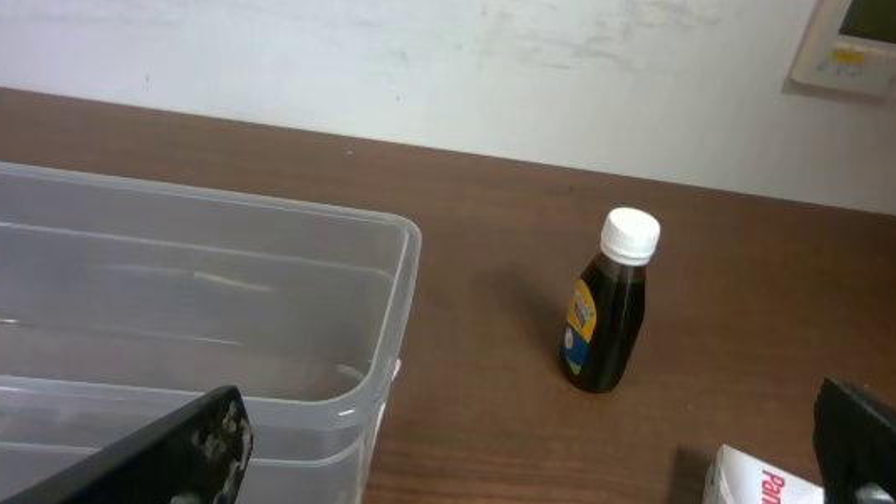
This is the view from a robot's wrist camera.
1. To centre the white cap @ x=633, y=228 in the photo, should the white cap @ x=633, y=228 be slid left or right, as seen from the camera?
Left.
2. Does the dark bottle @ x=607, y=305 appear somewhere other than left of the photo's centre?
Yes.
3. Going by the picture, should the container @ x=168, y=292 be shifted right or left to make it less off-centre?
Right.
